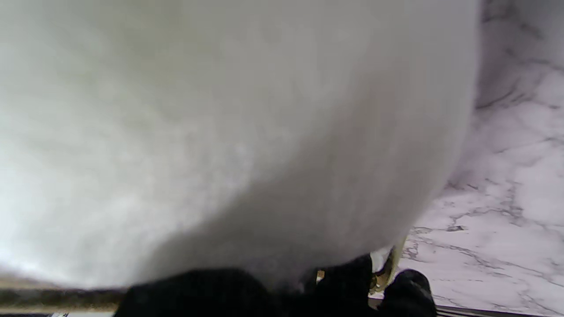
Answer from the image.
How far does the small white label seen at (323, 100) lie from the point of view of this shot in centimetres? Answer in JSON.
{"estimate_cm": null}
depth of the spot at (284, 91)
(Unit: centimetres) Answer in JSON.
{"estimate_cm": 7.6}
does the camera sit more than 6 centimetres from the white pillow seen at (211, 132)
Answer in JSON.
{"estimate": true}
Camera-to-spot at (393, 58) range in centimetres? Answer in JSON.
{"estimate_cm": 7.2}
